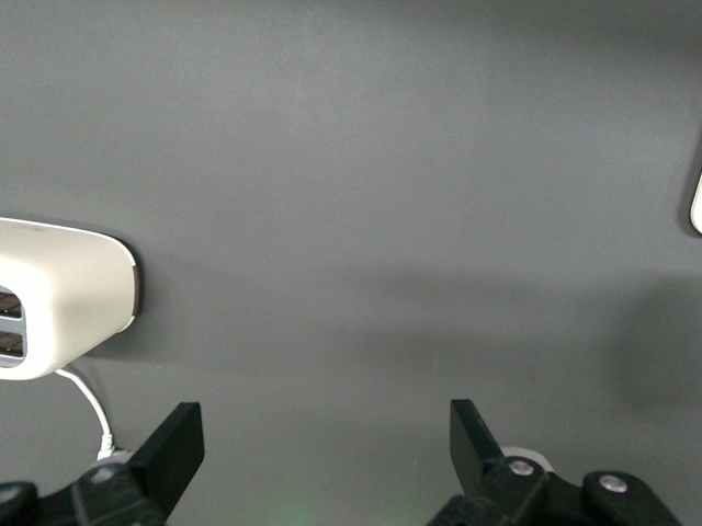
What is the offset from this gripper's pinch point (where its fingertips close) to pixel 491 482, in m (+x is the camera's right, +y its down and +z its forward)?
(0.043, -0.010, -0.063)

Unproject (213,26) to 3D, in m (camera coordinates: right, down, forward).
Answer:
(-0.161, -0.276, 0.482)

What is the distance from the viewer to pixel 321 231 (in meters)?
0.531

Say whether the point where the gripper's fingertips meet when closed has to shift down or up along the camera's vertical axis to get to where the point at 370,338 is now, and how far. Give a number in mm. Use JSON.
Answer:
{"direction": "down", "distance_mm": 31}

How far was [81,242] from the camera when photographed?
49.3 centimetres

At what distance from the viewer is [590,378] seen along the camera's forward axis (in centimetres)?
56.0

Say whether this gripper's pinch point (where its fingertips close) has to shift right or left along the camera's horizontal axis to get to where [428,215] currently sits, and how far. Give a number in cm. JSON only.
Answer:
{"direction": "right", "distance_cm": 10.0}

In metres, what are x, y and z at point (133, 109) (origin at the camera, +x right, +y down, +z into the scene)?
(-0.266, -0.191, 0.507)

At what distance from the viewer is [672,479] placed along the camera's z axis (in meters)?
0.590

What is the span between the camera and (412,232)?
0.526 metres

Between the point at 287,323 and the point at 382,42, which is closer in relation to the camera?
the point at 382,42

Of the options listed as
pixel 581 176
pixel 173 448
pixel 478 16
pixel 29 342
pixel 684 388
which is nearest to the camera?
pixel 173 448

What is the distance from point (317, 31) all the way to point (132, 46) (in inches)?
8.58

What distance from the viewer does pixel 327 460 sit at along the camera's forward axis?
611 mm

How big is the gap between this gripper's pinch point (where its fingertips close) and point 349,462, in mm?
496

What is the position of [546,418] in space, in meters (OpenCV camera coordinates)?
(0.263, 0.206, 0.577)

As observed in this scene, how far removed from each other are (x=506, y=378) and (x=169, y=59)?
0.578 m

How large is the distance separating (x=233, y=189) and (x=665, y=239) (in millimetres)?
532

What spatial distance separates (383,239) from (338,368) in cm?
18.7

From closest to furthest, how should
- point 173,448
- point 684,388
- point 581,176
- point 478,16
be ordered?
point 173,448 < point 478,16 < point 581,176 < point 684,388

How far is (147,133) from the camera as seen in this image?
51.3 centimetres

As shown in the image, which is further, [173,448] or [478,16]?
[478,16]

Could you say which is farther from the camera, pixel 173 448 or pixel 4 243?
pixel 4 243

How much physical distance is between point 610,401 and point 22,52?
2.813 feet

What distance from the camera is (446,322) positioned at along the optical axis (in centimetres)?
55.2

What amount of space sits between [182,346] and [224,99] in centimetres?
32.8

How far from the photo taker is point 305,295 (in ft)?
1.812
